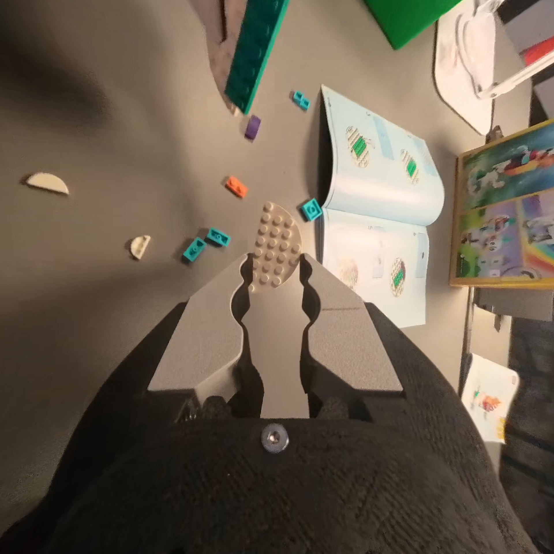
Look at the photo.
I want the one farther from the camera, point (535, 450) or point (65, 171).
Answer:
Point (535, 450)
What's the spatial distance between point (174, 303) and point (49, 41)? A rough figure will do.
Answer:
0.16 m
Is point (191, 271) nearer to the point the photo was taken from than point (265, 52)? Yes or no?
Answer:
No
How much distance separates the camera from point (36, 501)? A rough figure will do.
Answer:
0.12 m
